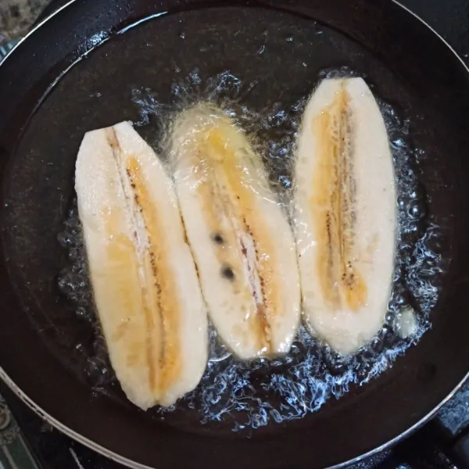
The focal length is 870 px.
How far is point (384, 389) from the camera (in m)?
0.45
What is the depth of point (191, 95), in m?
0.48
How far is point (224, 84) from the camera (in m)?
0.48
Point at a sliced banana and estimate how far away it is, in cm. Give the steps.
Pixel: (141, 267)
Opposite edges: (110, 129), (171, 403)
Size in pixels = √((171 - 110)² + (403 - 129)²) = 281 px
True size ≈ 14.5 cm
Depth = focal length × true size / size in pixels = 870 × 14.5 / 281 = 44.9 cm
